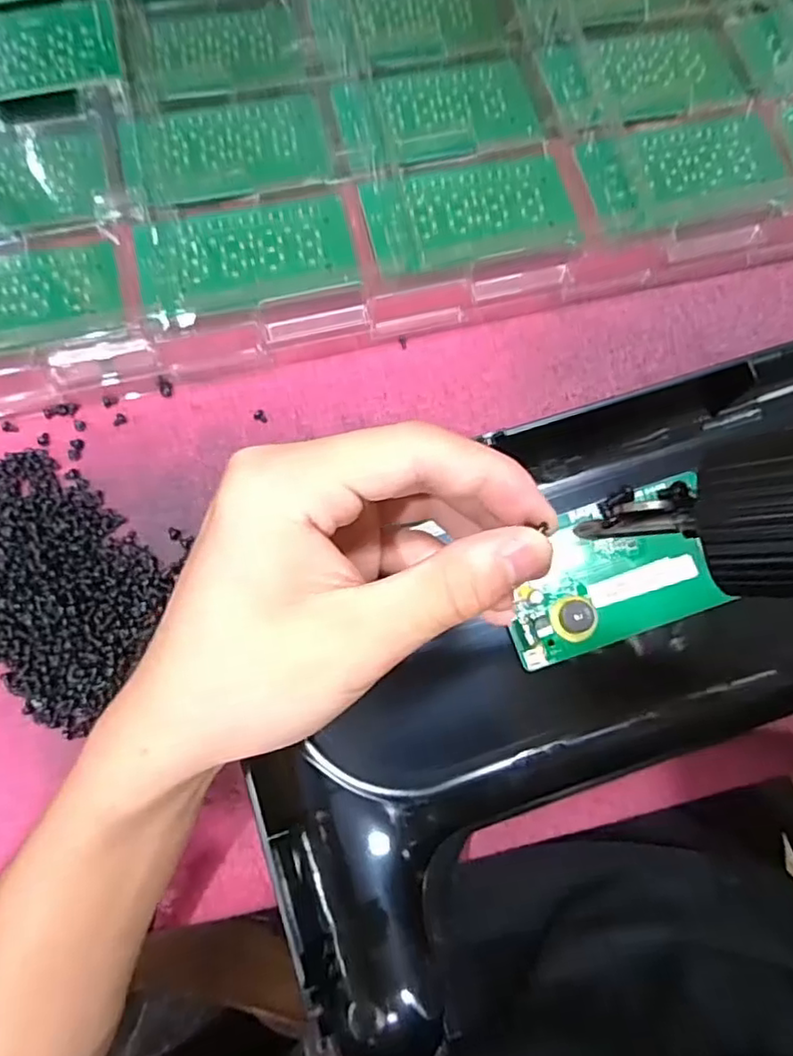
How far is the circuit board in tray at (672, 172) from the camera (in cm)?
32.8
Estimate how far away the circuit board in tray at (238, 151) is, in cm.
33.0
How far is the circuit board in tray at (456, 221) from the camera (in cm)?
32.1
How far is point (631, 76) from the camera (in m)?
0.339
